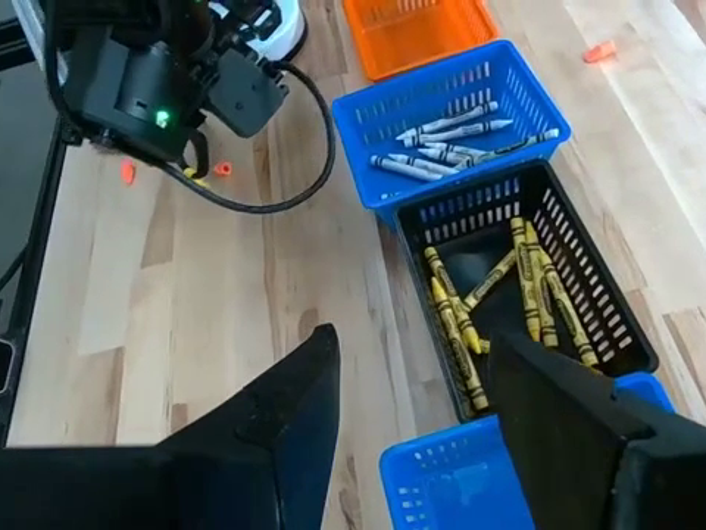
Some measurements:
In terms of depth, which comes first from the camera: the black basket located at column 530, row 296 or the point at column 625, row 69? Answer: black basket located at column 530, row 296
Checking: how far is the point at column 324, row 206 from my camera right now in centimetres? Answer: 41.2
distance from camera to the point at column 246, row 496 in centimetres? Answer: 4.9
